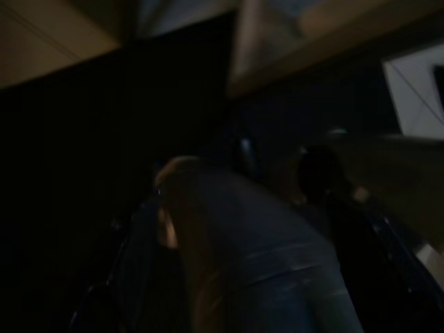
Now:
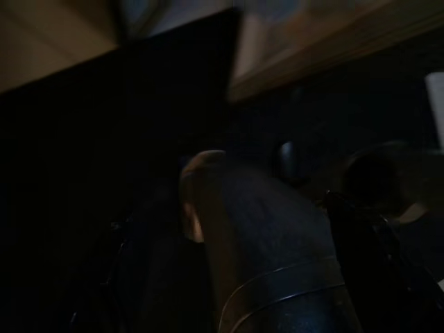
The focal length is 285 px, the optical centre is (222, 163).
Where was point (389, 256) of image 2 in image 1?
on the gripper
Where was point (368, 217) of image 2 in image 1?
on the gripper
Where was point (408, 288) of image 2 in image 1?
on the gripper
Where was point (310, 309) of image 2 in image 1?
on the gripper
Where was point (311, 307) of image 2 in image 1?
on the gripper
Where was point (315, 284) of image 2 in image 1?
on the gripper
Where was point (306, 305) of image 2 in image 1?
on the gripper
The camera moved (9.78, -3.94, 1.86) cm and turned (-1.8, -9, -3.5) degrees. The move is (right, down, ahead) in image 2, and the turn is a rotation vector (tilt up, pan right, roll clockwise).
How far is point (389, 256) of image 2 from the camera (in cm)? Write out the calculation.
Same point in image 1: it moves with the camera, so can't triangulate
Estimated depth ~ 7.2 cm
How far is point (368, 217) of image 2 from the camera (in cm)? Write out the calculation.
Same point in image 1: it moves with the camera, so can't triangulate
Estimated depth ~ 8.4 cm
